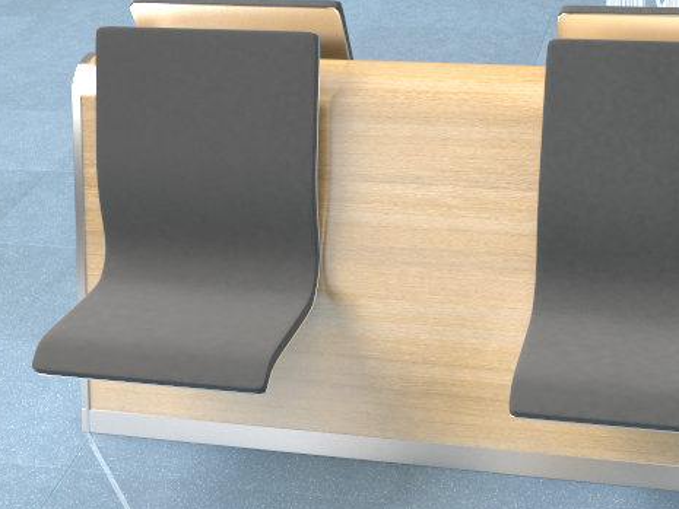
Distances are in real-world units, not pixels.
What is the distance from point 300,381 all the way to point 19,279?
119 cm

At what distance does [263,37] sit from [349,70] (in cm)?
20

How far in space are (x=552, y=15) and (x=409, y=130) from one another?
9.26 ft

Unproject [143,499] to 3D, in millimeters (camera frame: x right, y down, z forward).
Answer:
(-427, 536, 2814)

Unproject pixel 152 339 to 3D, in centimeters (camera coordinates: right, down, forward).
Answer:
(-38, 17, 262)

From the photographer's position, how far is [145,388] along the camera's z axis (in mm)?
2996

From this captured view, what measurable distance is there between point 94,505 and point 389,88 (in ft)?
3.62

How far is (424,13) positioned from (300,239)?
114 inches

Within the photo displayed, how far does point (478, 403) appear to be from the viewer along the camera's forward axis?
9.17ft

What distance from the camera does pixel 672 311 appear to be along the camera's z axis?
8.53ft

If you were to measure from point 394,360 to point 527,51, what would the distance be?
8.18ft

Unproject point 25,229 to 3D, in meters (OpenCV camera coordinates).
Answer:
(-0.96, -0.07, 3.99)

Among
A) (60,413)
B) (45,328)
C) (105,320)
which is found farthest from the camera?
(45,328)

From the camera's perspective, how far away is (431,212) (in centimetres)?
276

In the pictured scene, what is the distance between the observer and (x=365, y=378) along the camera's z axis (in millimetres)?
2851

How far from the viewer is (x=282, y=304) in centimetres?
275

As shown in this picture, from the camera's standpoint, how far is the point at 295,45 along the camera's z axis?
271cm

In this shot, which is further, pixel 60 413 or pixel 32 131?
pixel 32 131

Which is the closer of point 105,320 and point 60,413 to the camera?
point 105,320

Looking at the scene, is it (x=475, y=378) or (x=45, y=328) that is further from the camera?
(x=45, y=328)

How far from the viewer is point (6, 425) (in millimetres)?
3099

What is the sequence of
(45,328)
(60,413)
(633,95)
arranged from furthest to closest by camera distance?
(45,328) → (60,413) → (633,95)

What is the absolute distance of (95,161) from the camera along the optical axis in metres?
2.93
